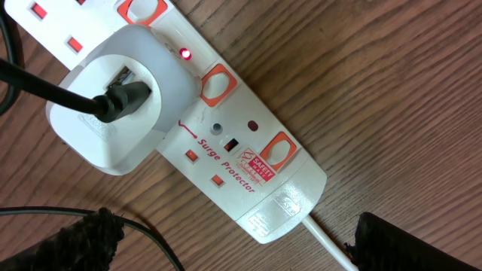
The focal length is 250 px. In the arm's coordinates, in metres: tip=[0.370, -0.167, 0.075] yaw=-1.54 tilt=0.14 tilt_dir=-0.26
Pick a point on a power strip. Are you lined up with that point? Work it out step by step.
Power strip: at (230, 146)
Spot straight below the gripper: (235, 165)
Gap right in the image ≈ -0.004 m
Gap up in the image ≈ 0.012 m
Image right, in the arm's axes = (cos(yaw), sin(yaw)) = (cos(-1.54), sin(-1.54)) = (0.031, -1.000)
Image up, in the arm's axes = (-sin(yaw), cos(yaw)) = (1.000, 0.031)
Move = gap right × image right + gap up × image up = -0.004 × (0.031, -1.000) + 0.012 × (1.000, 0.031) = (0.012, 0.004) m
Goal = tip + move = (0.370, -0.167) + (0.012, 0.004) = (0.382, -0.163) m
Length of the move = √(0.012² + 0.004²) = 0.013 m
Lined up (within 0.02 m)? 0.013 < 0.02, so yes
